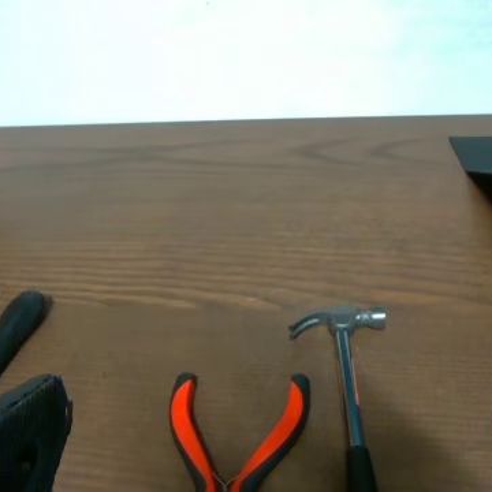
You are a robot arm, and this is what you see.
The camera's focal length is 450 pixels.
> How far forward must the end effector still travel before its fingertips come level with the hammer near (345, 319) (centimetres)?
17.9 centimetres
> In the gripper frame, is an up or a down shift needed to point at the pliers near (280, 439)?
Down
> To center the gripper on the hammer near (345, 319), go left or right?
Right
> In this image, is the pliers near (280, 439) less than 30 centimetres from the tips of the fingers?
Yes
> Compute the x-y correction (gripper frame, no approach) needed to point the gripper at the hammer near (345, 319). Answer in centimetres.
Right by 4.1 centimetres / down by 10.5 centimetres
